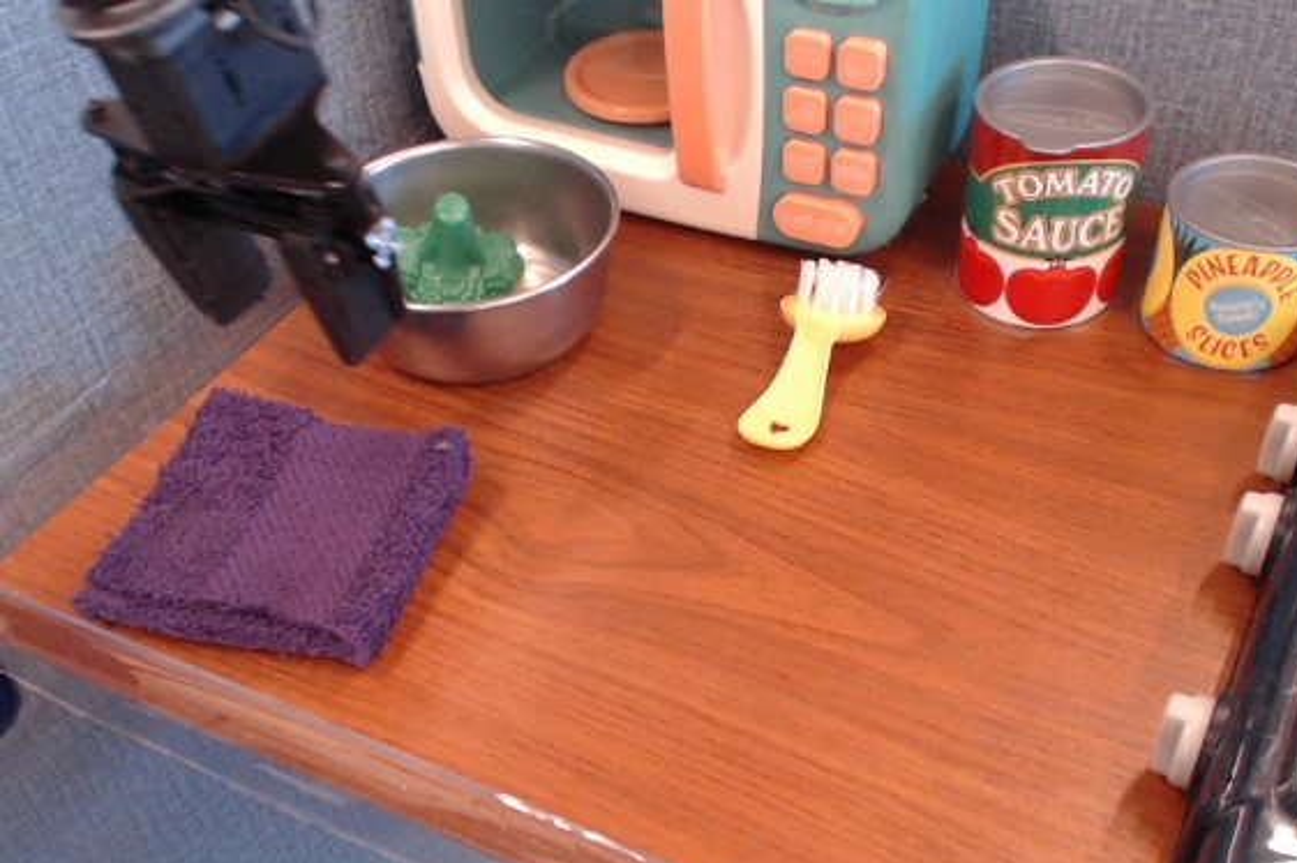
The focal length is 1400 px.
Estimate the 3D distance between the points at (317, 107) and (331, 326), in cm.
6.1
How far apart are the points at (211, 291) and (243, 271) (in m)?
0.01
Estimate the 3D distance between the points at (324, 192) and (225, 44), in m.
0.04
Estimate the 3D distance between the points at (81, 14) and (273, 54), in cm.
4.9
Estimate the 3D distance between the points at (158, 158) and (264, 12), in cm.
5.1
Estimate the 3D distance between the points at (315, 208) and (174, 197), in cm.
6.4
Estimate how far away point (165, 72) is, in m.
0.35
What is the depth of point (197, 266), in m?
0.43
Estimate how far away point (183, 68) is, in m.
0.36
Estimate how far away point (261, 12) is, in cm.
37.3
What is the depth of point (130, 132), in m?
0.40
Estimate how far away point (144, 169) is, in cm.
40.9
